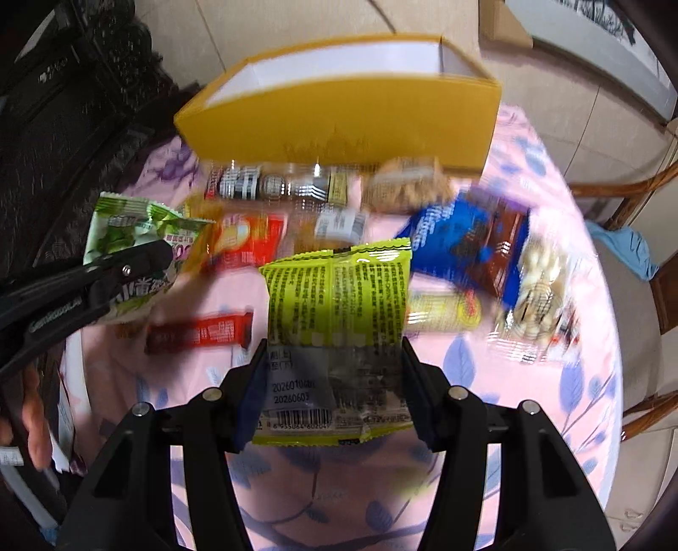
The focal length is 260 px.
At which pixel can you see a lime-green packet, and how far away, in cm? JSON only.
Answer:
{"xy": [339, 314], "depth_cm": 11.5}

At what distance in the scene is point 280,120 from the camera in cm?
20.9

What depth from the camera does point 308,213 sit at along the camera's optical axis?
24.4cm

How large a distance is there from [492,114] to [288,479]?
0.339 m

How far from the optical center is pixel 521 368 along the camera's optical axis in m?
0.155

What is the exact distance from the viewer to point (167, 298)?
238 mm

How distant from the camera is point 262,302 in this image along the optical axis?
21.9 centimetres

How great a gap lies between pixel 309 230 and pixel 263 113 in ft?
0.403

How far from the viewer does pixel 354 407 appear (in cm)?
10.5

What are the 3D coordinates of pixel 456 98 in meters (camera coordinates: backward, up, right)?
(-0.162, 0.149, 0.100)

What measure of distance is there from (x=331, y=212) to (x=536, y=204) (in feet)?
0.738

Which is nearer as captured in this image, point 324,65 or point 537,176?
point 537,176

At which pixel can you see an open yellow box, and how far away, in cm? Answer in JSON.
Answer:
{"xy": [339, 123], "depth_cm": 20.8}

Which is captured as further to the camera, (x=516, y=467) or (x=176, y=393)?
(x=176, y=393)

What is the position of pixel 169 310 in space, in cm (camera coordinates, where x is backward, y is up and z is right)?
(-23.1, -3.4, -17.5)

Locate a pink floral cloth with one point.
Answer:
[569,422]

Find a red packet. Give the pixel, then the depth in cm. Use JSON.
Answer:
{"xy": [250, 242], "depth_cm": 22.2}

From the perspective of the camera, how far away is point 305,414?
0.106 metres

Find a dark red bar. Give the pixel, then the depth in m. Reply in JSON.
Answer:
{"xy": [199, 335], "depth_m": 0.206}

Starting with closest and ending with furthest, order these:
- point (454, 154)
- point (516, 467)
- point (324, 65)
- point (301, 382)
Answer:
1. point (516, 467)
2. point (301, 382)
3. point (454, 154)
4. point (324, 65)

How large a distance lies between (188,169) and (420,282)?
39.4 centimetres

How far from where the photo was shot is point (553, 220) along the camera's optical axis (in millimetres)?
202

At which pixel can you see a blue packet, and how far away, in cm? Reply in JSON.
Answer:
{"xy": [449, 242], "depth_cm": 16.9}
